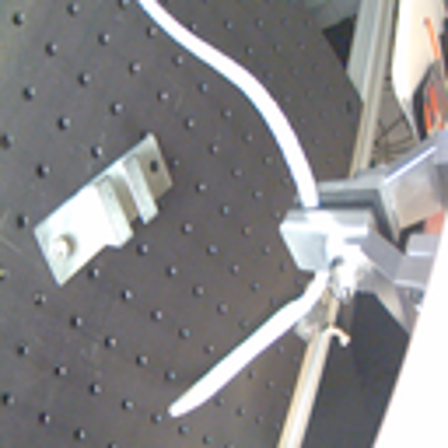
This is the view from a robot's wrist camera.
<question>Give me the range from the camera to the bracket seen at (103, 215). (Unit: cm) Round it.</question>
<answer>Its depth is about 20cm.</answer>
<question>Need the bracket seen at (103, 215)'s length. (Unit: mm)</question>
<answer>Around 88mm, longest side.</answer>
